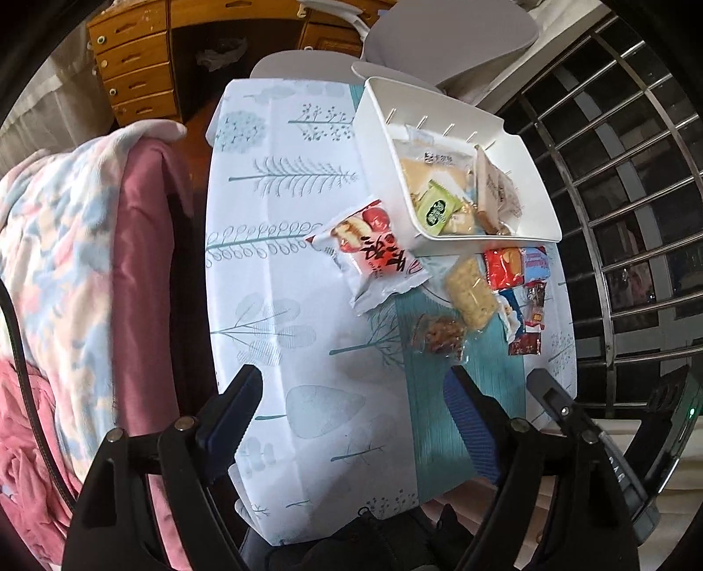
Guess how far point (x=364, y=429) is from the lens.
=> 27.8 centimetres
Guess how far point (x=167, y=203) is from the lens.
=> 50.8 centimetres
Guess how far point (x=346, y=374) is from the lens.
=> 28.3 centimetres
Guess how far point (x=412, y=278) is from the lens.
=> 28.2 centimetres
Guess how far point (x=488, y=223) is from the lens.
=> 31.6 centimetres
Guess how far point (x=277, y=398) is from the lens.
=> 25.7 centimetres
